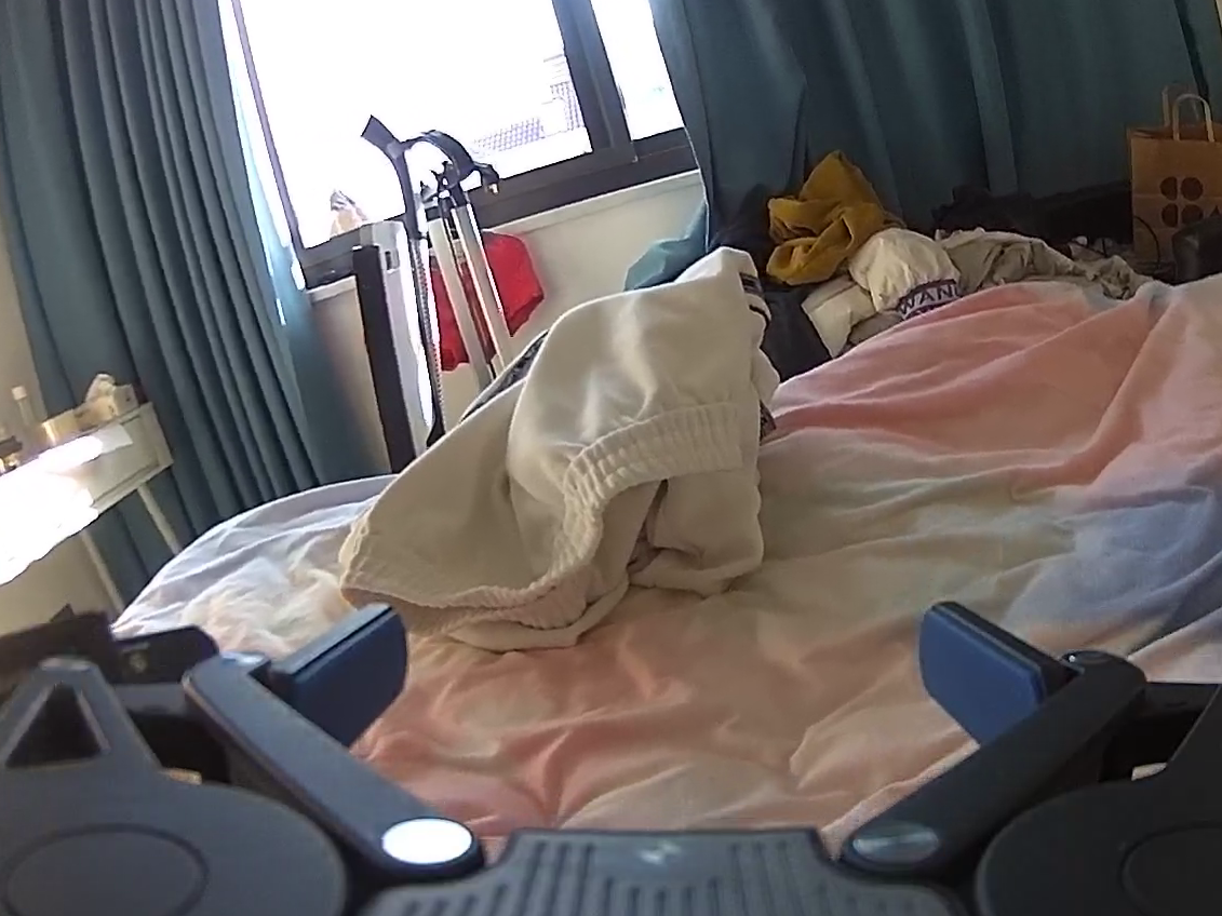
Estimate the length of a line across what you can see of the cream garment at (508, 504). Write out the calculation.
Physical size ≈ 30.6 cm
Endpoints: (341, 571), (769, 400)
Size in pixels = √((769 − 341)² + (571 − 400)²) = 461 px
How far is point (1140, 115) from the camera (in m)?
1.642
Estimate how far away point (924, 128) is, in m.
1.656
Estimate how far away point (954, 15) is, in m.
1.589
